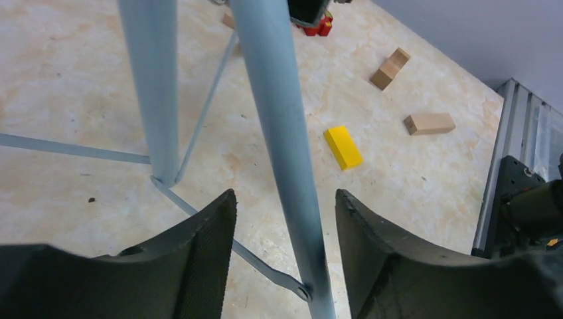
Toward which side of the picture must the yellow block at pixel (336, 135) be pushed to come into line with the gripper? Left
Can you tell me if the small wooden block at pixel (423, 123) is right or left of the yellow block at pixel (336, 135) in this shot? Right
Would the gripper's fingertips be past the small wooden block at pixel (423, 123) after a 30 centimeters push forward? Yes
